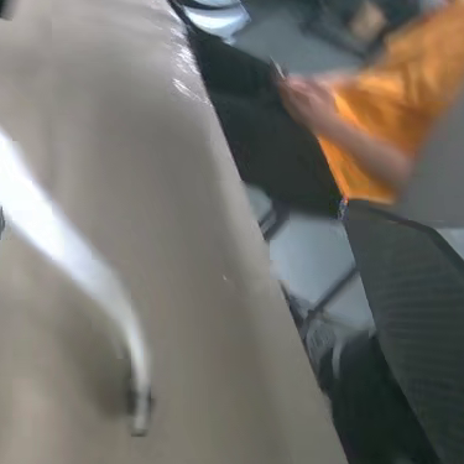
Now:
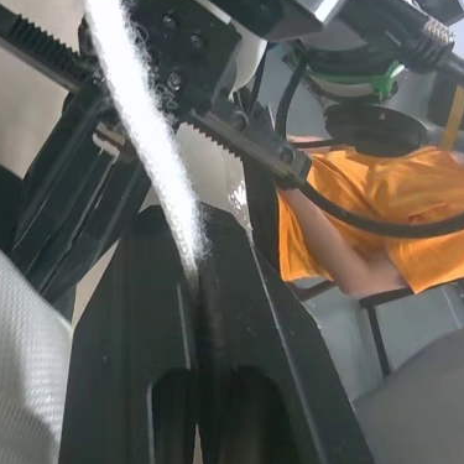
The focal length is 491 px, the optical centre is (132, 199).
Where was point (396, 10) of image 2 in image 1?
out of view
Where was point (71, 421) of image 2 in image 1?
on the gripper
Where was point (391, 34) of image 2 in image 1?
out of view
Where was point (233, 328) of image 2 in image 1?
on the gripper
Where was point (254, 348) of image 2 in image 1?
on the gripper
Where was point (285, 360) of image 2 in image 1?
on the gripper
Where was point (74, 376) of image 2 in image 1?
on the gripper
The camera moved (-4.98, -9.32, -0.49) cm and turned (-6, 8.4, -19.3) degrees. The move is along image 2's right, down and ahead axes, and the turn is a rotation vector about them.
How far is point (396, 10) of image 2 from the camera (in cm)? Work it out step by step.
Match in image 1: out of view, so can't triangulate
Estimated depth: about 10.6 cm
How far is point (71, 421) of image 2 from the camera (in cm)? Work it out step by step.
Match in image 1: it moves with the camera, so can't triangulate
Estimated depth: about 5.5 cm
